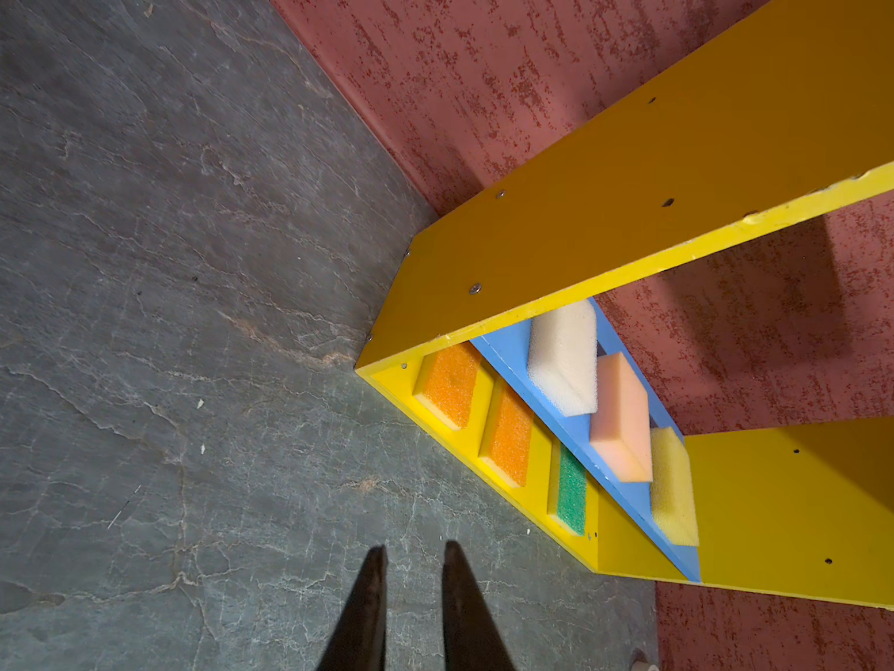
<question>How far ahead of your fingertips is the orange sponge near (448, 370), counting only the way the gripper faces (millimetres)?</question>
<answer>303</answer>
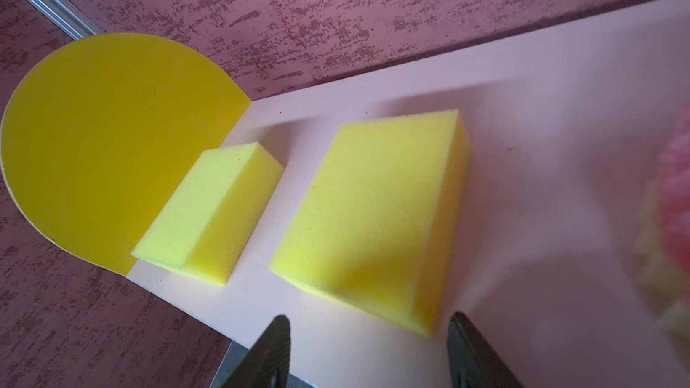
<question>How far ahead of your fingertips is the yellow sponge near (365, 247), counting only the way the gripper faces (millimetres)?</question>
<answer>24</answer>
